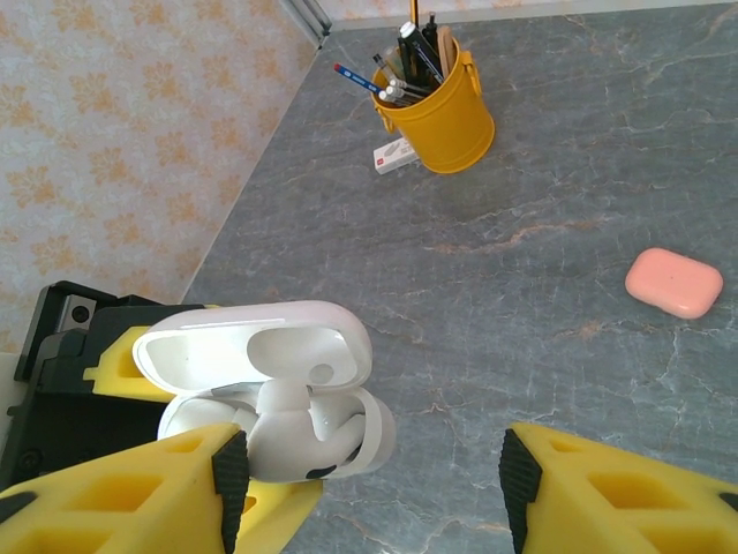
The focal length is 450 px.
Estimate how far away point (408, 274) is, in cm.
49.1
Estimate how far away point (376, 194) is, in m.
0.560
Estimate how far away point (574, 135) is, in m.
0.451
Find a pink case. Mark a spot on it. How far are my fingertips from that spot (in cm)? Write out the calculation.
Where the fingertips would meet: at (375, 442), depth ≈ 9.3 cm
Pink case: at (674, 283), depth ≈ 34.0 cm
Ahead = object depth - fingertip depth = 34.0 - 9.3 = 24.7 cm
Right of the fingertips ≈ 22.9 cm
Down from the fingertips ≈ -2.7 cm
Total distance = √(ahead² + right² + down²) = √(24.7² + 22.9² + (-2.7)²) = 33.8 cm
